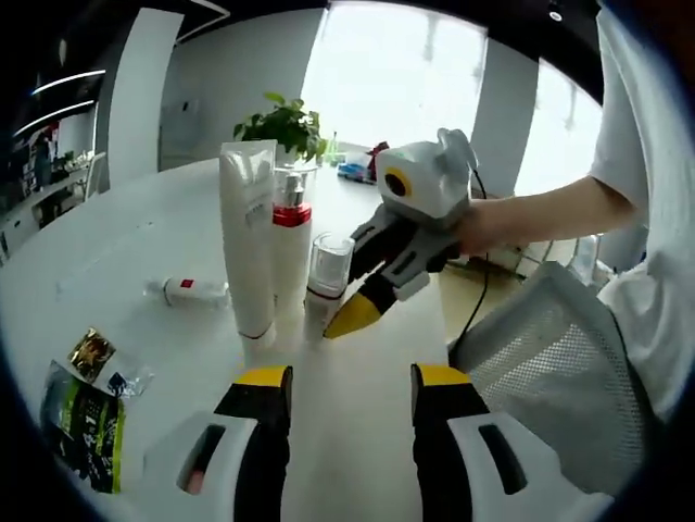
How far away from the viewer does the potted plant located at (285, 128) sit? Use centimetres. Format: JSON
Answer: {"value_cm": 75.2}
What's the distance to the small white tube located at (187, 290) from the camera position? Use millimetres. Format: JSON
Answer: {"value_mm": 209}
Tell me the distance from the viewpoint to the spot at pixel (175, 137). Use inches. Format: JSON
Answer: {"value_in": 85.2}
